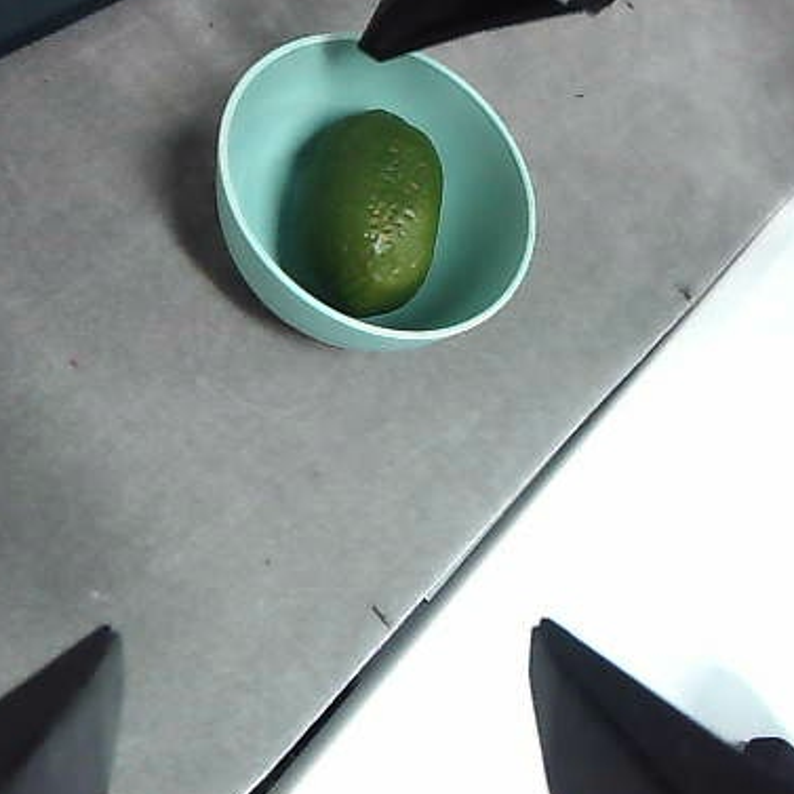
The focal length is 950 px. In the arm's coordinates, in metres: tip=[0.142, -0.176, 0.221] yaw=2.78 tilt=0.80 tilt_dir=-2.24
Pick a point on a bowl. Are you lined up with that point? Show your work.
Bowl: pixel (316, 81)
Where the gripper would land if it went straight down: (139, 753)
Error right in the picture ≈ 0.043 m
Error up in the picture ≈ 0.239 m
Picture right, in the arm's axes = (cos(yaw), sin(yaw)) = (cos(2.78), sin(2.78)) = (-0.935, 0.354)
Picture up, in the arm's axes = (-sin(yaw), cos(yaw)) = (-0.354, -0.935)
Move = error right × picture right + error up × picture up = 0.043 × (-0.935, 0.354) + 0.239 × (-0.354, -0.935) = (-0.125, -0.208) m
New position = tip + move = (0.142, -0.176) + (-0.125, -0.208) = (0.017, -0.384) m
Distance to move = √((-0.125)² + (-0.208)²) = 0.243 m
Lined up (within 0.02 m)? 0.243 ≥ 0.02, so no
